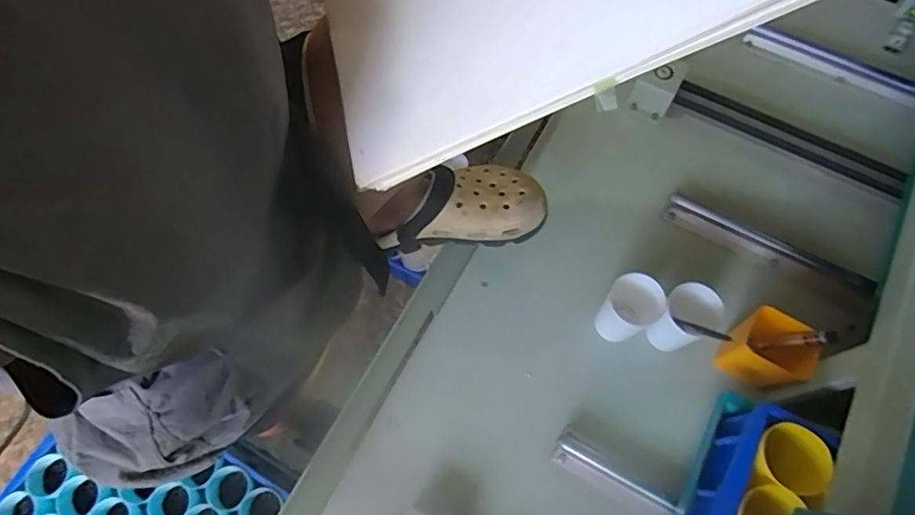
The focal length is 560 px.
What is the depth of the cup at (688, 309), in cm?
68.8
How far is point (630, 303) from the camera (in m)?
0.663
